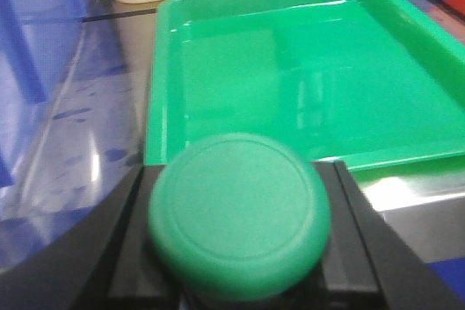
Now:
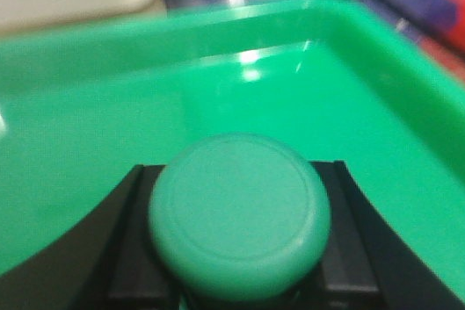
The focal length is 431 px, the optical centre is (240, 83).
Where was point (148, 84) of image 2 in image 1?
[255, 15]
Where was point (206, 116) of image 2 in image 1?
[283, 27]
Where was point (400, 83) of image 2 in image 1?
[387, 9]
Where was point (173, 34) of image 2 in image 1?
out of view
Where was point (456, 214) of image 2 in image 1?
[397, 58]
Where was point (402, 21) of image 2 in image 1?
out of view
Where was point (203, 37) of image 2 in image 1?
out of view
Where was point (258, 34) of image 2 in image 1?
out of view
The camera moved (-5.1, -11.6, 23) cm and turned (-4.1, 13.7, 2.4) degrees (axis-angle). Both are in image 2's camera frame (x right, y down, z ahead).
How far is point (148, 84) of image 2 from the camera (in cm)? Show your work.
Match in image 1: (255, 15)
Lens distortion: small
Without the rotation = (255, 15) rotated by (4.1, -13.7, -2.4) degrees = (146, -17)
Parallax in y = -17 - 84 = -101 px
Pixels from centre = -17 - 83 = -100 px
Depth = (focal length * move down - pixels from centre * move ahead) / parallax = (431 * (-11.6) - (-100) * 23) / (-101) = (-4999.6 - (-2300)) / (-101) = -2699.6 / (-101) = 26.7 cm
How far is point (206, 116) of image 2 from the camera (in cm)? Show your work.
Match in image 1: (283, 27)
Lens distortion: small
Without the rotation = (283, 27) rotated by (4.1, -13.7, -2.4) degrees = (176, -5)
Parallax in y = -5 - 116 = -121 px
Pixels from centre = -5 - 83 = -88 px
Depth = (focal length * move down - pixels from centre * move ahead) / parallax = (431 * (-11.6) - (-88) * 23) / (-121) = (-4999.6 - (-2024)) / (-121) = -2975.6 / (-121) = 24.6 cm
